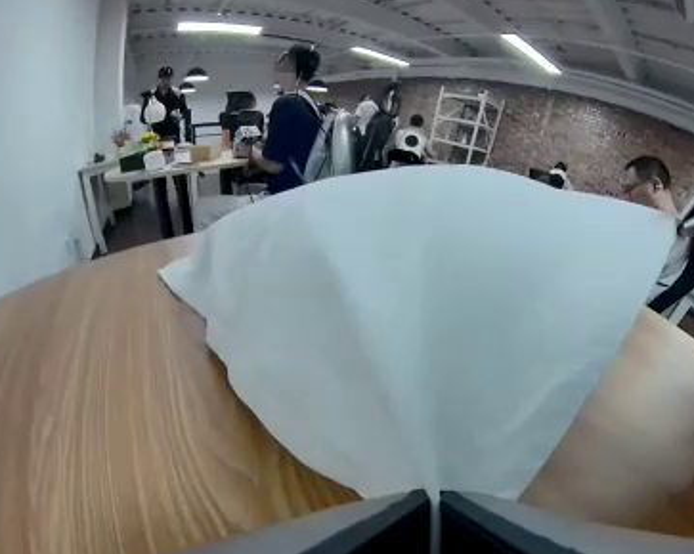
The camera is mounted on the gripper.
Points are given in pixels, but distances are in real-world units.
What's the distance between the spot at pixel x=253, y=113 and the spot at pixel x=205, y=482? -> 3.24 m
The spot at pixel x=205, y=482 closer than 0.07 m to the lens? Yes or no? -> no
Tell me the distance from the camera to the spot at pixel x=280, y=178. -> 1.54 m
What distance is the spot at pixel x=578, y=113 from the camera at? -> 3.60 m
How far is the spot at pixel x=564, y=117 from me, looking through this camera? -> 3.79 m
